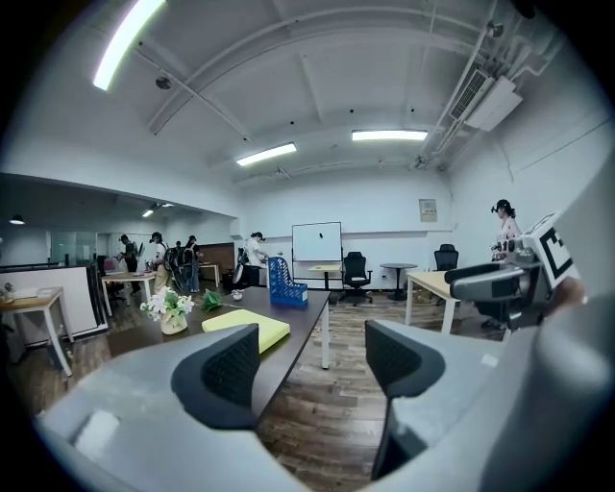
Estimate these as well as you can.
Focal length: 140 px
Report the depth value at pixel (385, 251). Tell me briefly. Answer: The z-distance from the camera to pixel (385, 251) is 317cm.
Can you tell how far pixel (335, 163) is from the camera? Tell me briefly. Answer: The photo places pixel (335, 163) at a depth of 290cm.
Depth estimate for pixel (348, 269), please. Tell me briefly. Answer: The distance from the camera to pixel (348, 269) is 317cm.
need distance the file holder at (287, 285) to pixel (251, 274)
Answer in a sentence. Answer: Between the file holder at (287, 285) and pixel (251, 274), the distance is 233cm.
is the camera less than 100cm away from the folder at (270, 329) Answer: Yes
